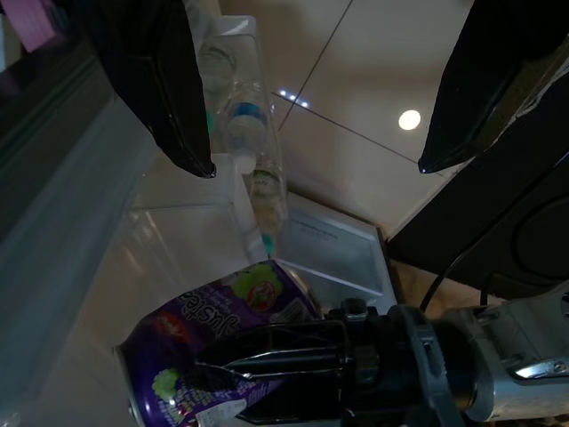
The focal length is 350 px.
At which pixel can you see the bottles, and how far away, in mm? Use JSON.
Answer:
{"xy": [244, 120], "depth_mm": 432}

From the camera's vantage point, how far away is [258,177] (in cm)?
52.1

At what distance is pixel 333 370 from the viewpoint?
161 millimetres

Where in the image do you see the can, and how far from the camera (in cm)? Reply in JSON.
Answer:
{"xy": [191, 326], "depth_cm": 17.2}

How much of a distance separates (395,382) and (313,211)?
802mm

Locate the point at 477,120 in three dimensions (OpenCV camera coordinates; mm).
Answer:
(44, -22, 78)

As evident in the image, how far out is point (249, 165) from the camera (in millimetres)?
411

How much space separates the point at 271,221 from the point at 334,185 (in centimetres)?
41.7

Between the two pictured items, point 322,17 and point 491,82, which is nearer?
point 491,82

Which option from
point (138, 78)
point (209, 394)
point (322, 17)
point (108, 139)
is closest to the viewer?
point (138, 78)

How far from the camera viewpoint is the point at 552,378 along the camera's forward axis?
18.2 cm

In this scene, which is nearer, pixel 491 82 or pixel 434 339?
pixel 491 82

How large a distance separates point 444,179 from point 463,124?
921 millimetres

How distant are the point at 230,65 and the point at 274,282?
1.053 feet

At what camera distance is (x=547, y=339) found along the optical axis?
0.18m

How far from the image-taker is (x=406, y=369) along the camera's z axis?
0.17m

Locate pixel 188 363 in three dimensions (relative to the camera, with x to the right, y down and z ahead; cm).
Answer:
(-4.3, 6.4, 15.5)

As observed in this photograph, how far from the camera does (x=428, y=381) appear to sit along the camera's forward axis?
0.16 meters

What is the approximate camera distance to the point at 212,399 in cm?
15.1
